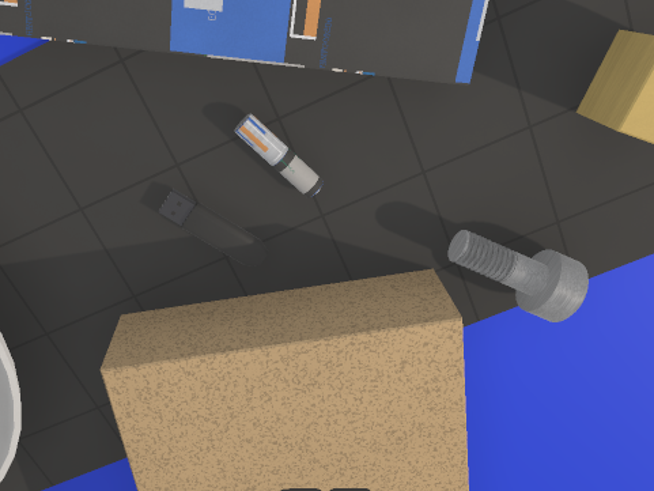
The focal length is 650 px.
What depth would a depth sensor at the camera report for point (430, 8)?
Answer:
24.6 centimetres
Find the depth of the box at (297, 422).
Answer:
28.3 centimetres
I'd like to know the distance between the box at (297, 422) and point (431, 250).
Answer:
10.2 centimetres
